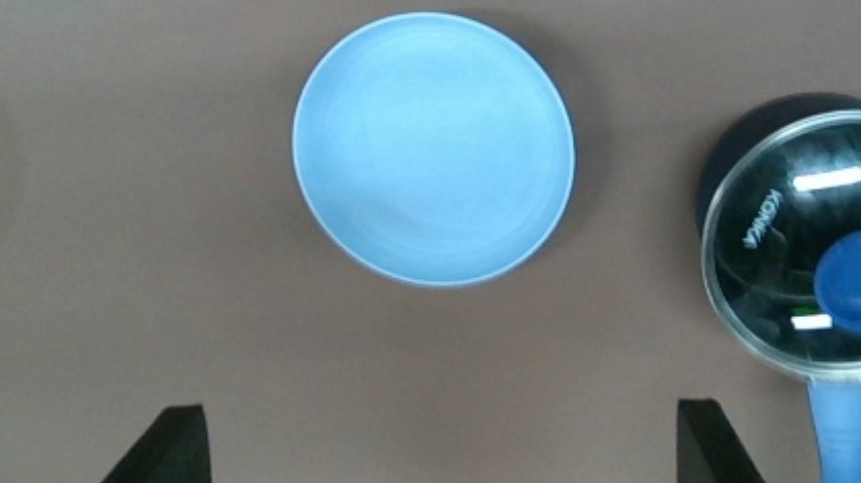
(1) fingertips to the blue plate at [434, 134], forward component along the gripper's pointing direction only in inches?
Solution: 16.3
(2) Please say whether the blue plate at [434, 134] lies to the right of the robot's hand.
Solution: no
